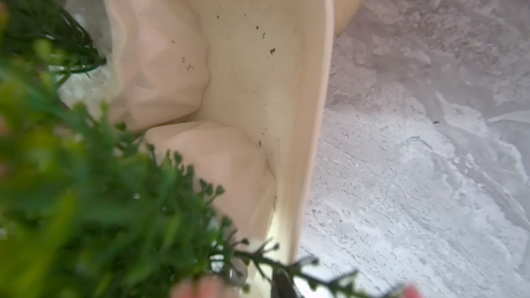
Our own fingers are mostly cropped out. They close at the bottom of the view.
the storage box at column 265, row 27 camera range (cm):
15
the storage box at column 265, row 27 lateral side relative to the gripper:
right
